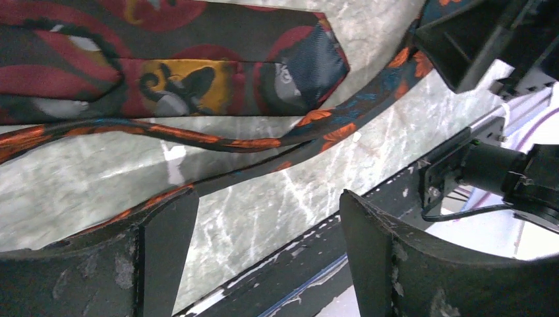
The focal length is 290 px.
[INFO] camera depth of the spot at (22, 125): 15 centimetres.
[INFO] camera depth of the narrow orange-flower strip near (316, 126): 24 centimetres.
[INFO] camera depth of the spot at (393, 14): 26 centimetres.
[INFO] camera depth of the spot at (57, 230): 17 centimetres.
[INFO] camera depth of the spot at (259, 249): 26 centimetres.
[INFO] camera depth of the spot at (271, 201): 25 centimetres.
